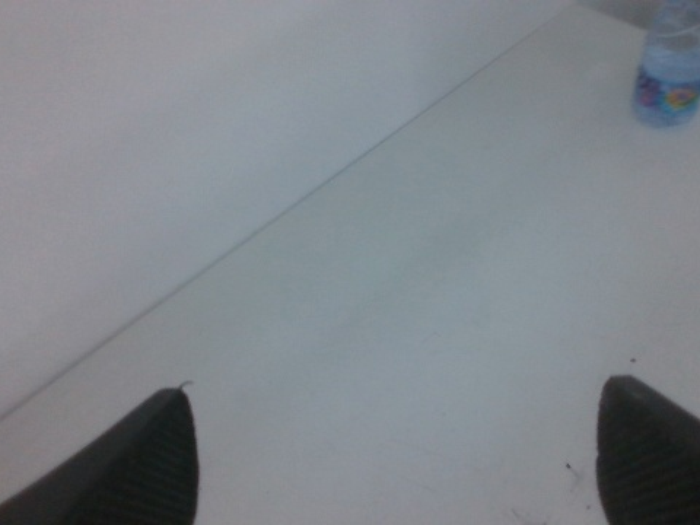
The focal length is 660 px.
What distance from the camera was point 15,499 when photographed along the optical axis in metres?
0.084

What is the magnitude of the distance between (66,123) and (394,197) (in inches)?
12.38

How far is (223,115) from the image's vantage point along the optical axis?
0.552 meters

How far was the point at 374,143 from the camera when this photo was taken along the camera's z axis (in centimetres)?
69.5

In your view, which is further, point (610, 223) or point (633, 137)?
point (633, 137)

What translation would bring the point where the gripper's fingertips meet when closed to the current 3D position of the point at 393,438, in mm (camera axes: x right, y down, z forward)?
(25, 104, 386)

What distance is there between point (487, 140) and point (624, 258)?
0.663 feet

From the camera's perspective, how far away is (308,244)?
2.136 feet

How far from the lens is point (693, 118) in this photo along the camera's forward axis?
0.648 meters

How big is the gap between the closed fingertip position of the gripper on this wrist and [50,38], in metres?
0.408

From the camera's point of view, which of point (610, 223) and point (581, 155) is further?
point (581, 155)

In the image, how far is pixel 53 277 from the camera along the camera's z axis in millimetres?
532

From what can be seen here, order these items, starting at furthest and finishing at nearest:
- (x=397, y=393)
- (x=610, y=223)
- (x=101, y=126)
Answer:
(x=610, y=223), (x=397, y=393), (x=101, y=126)

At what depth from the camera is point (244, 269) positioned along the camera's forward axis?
64.6 centimetres

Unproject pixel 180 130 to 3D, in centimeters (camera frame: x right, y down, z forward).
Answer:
(-13.4, -10.5, 53.1)

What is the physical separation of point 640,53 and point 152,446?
0.769 meters

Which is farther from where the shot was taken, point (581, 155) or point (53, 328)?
point (581, 155)

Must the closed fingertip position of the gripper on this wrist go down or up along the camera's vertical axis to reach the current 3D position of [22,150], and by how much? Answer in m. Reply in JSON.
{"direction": "up", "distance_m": 0.107}

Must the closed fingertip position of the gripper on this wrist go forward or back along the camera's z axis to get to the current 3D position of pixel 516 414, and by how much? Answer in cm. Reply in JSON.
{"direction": "forward", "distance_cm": 37.7}

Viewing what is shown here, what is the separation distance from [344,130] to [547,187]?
0.205 meters

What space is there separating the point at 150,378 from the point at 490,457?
0.298 meters

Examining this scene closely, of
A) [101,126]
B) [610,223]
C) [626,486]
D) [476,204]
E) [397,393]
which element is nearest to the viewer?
[626,486]

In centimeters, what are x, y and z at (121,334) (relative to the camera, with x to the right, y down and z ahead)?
(-21.0, 6.7, 62.0)

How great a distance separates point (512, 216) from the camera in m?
0.621

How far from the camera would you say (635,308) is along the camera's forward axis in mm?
532

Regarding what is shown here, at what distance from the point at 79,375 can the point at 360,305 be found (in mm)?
258

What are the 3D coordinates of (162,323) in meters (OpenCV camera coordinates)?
(-0.174, 0.056, 0.621)
